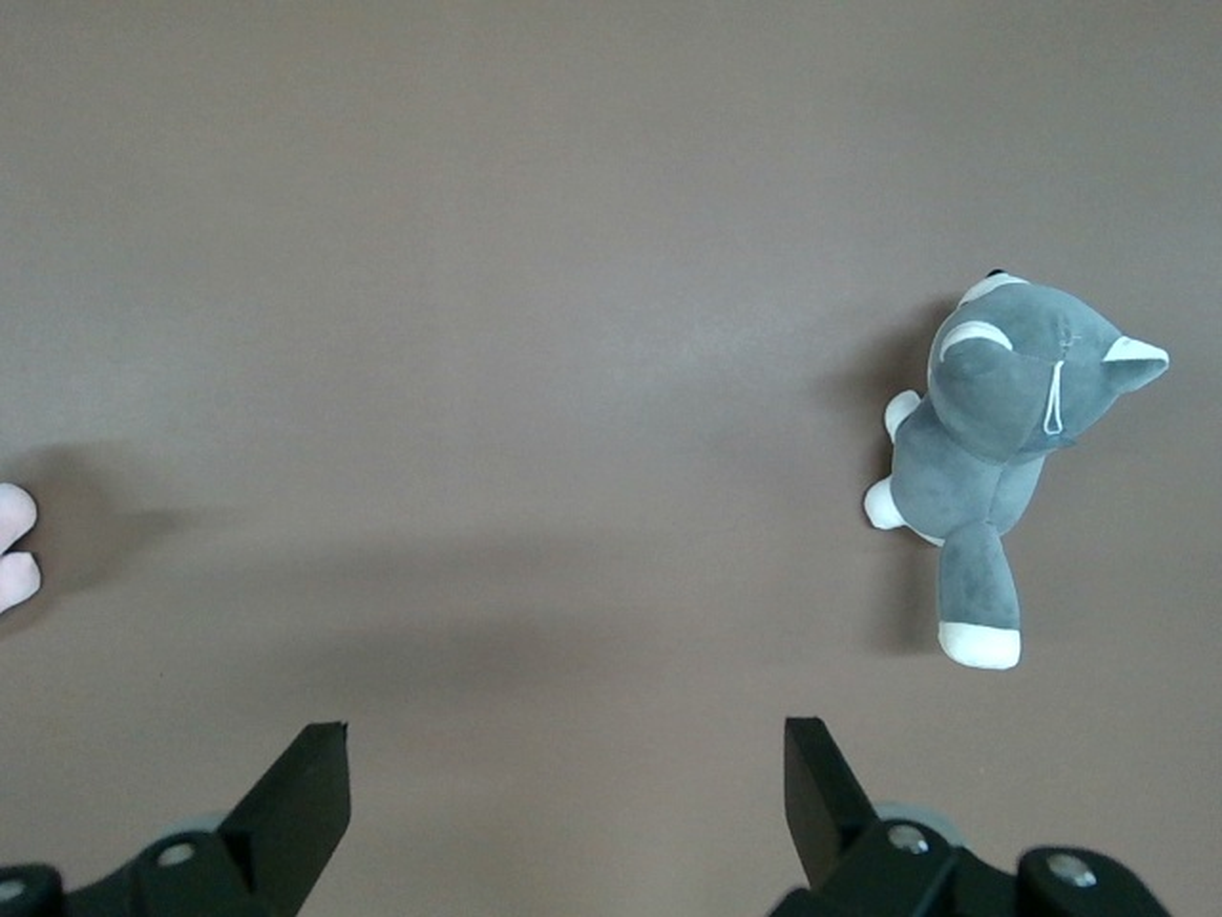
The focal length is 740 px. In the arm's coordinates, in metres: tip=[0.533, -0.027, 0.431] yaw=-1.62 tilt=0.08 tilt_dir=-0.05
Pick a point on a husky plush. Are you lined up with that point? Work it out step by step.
Husky plush: at (1028, 363)
Going straight down, the gripper lands at: (597, 515)
Error right in the picture ≈ 0.268 m
Error up in the picture ≈ 0.105 m
Picture right, in the arm's axes = (cos(yaw), sin(yaw)) = (cos(-1.62), sin(-1.62)) = (-0.049, -0.999)
Picture up, in the arm's axes = (-sin(yaw), cos(yaw)) = (0.999, -0.049)
Move = error right × picture right + error up × picture up = 0.268 × (-0.049, -0.999) + 0.105 × (0.999, -0.049) = (0.092, -0.273) m
Goal = tip + move = (0.533, -0.027) + (0.092, -0.273) = (0.625, -0.300) m
Length of the move = √(0.092² + (-0.273)²) = 0.288 m
Lined up (within 0.02 m)? 0.288 ≥ 0.02, so no
